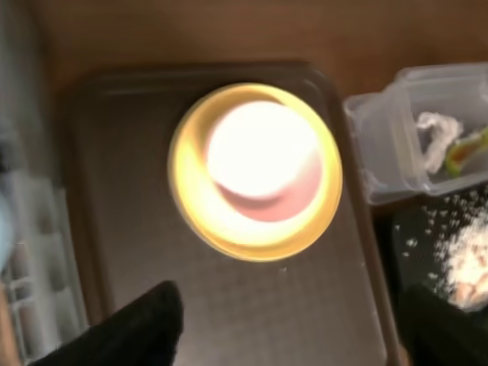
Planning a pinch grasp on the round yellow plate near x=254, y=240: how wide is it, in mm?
About 184 mm

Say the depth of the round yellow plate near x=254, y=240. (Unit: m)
About 0.347 m

